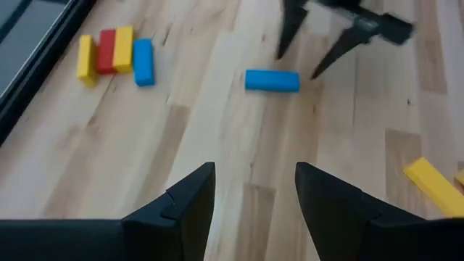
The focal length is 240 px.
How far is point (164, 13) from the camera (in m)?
0.395
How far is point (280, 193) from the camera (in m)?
0.283
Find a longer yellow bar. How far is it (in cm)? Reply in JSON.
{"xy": [88, 48], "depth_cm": 33.4}
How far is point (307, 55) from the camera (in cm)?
36.1
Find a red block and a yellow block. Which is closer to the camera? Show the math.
Red block: pixel (105, 69), depth ~ 33.8 cm
Yellow block: pixel (432, 183), depth ~ 27.2 cm
Comparison: 27.2 < 33.8
Answer: yellow block
